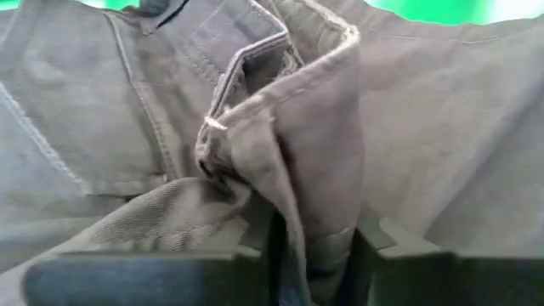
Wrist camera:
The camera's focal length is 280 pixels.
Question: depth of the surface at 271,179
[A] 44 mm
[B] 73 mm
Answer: [B] 73 mm

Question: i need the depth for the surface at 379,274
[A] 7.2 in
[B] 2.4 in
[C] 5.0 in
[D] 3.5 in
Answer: [B] 2.4 in

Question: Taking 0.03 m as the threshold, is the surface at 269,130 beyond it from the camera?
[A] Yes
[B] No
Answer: [A] Yes

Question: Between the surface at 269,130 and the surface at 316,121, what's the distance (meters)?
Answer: 0.013 m

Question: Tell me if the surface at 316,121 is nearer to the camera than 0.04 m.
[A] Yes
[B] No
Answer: [B] No

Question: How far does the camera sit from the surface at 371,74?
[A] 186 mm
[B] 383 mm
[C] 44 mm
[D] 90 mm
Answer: [A] 186 mm

